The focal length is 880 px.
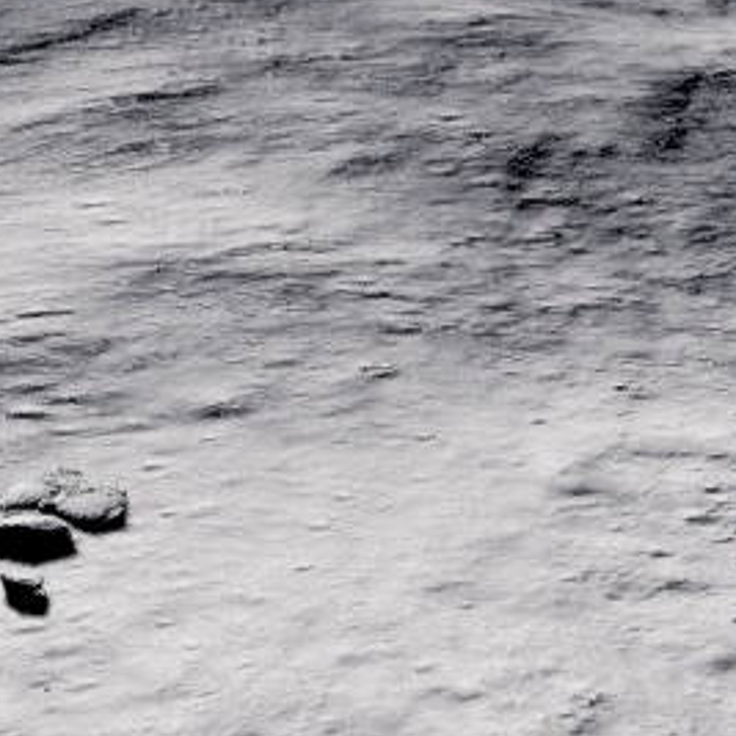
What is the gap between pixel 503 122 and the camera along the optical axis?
45.7 m

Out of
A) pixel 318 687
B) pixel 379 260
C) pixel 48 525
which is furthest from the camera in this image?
pixel 379 260

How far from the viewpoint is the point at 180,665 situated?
38.6 ft

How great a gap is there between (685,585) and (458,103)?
127 feet

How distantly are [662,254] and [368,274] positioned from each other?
1203cm

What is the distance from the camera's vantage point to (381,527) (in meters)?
15.7

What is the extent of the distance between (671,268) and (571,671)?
2271 cm

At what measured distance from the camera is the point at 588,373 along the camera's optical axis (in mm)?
23280

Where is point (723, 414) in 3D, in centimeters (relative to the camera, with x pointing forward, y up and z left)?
(2177, -117, -902)

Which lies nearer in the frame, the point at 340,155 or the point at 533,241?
the point at 533,241

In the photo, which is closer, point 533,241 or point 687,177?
point 533,241

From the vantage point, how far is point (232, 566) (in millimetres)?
14243

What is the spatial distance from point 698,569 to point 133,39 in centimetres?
6024

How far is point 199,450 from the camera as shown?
60.1 feet

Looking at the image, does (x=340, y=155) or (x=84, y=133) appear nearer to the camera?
(x=340, y=155)

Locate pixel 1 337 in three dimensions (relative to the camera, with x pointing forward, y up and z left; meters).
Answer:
(23.34, 0.80, 9.37)

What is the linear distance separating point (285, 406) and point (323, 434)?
5.14 feet

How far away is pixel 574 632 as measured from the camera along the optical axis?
13042mm

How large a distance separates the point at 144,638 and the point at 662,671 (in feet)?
23.8

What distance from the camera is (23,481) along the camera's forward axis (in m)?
16.7

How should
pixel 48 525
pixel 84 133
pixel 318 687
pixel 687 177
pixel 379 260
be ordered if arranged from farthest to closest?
pixel 84 133, pixel 687 177, pixel 379 260, pixel 48 525, pixel 318 687

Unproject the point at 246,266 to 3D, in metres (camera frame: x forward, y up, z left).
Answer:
(28.52, 3.29, 3.81)

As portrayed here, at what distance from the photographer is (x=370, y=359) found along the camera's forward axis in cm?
2288
